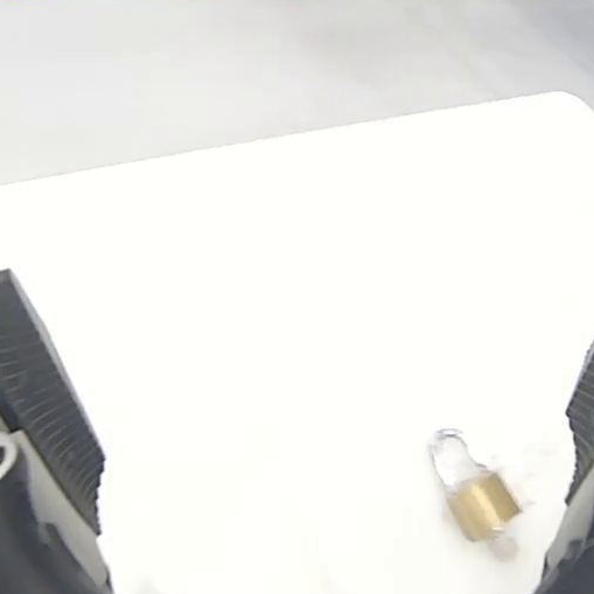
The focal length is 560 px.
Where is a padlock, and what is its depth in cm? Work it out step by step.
Position in the image: (482, 504)
Endpoints: (435, 434), (500, 532)
Apparent size = sqrt((500 - 435)^2 + (532 - 434)^2) = 118 px
Physical size ≈ 7.9 cm
Depth = focal length * physical size / apparent size = 560 * 7.9 / 118 = 37.5 cm
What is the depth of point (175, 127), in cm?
155.9
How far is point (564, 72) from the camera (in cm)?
234.5
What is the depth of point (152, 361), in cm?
38.9
